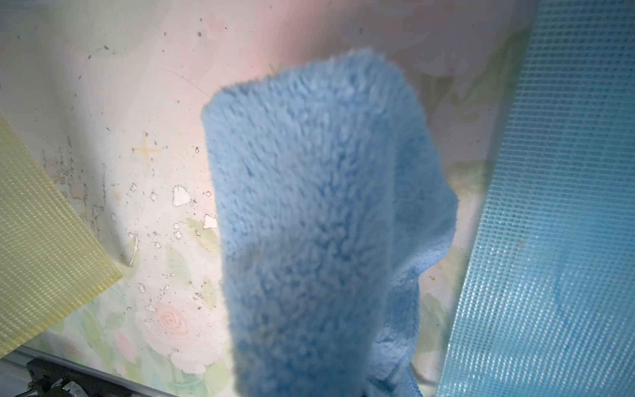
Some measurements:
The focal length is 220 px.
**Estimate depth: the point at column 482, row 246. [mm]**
153

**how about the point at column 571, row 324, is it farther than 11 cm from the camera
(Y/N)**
Y

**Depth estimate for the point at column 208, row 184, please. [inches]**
7.8

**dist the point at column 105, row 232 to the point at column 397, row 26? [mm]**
331

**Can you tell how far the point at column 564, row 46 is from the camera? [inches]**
4.7

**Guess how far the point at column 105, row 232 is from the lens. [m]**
0.246

